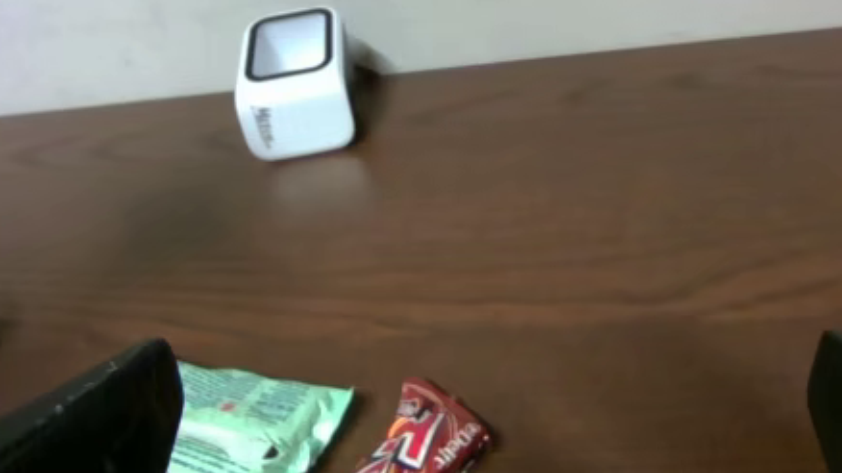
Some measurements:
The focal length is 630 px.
- lateral correction for the teal packet at (260,422): 4 inches left.
- Image vertical correction to aim the fingers at the teal packet at (260,422): Down.
- fingertip plane to the teal packet at (260,422): 5 inches.
